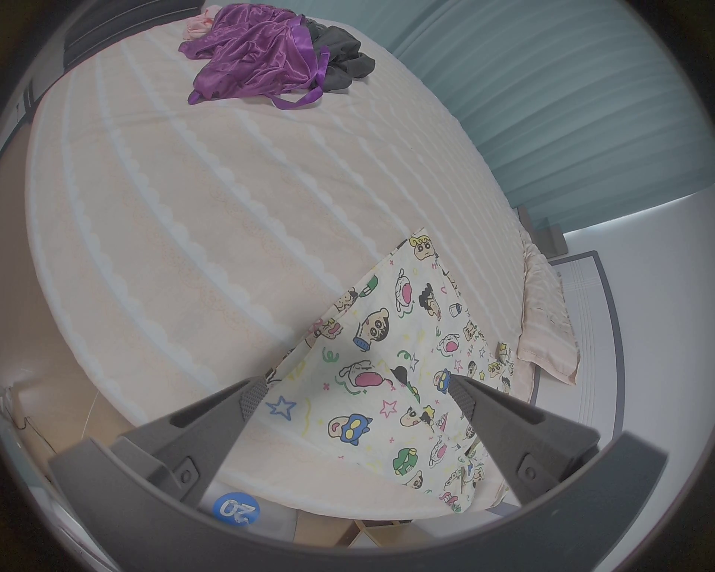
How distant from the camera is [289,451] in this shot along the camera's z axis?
154mm

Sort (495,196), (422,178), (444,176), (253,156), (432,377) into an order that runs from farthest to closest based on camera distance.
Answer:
(495,196) → (444,176) → (422,178) → (432,377) → (253,156)

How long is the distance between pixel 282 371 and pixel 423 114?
0.817m

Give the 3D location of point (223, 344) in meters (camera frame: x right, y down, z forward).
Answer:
(-0.119, 0.052, 0.149)

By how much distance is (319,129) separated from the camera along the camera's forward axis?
9.87 inches

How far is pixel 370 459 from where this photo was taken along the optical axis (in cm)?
19.0

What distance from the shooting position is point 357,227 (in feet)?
0.824

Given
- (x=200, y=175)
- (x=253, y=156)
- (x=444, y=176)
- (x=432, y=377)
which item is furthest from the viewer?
(x=444, y=176)

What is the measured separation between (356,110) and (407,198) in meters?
0.225

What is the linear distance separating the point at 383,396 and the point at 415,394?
2.75 inches

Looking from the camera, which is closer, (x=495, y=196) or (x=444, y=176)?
(x=444, y=176)

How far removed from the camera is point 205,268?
15.1 cm

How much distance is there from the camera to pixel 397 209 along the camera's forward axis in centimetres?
30.3

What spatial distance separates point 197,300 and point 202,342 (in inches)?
1.50

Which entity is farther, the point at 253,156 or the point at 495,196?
the point at 495,196

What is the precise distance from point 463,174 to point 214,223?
0.712 metres

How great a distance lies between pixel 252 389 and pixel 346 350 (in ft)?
0.425

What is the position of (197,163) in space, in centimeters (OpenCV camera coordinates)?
(-17.7, -13.7, 15.4)

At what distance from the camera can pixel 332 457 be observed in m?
0.173

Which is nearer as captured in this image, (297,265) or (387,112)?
(297,265)

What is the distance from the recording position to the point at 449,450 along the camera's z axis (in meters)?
0.261

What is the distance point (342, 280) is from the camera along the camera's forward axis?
22.5 cm

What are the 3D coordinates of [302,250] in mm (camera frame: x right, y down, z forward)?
(-59, -40, 206)
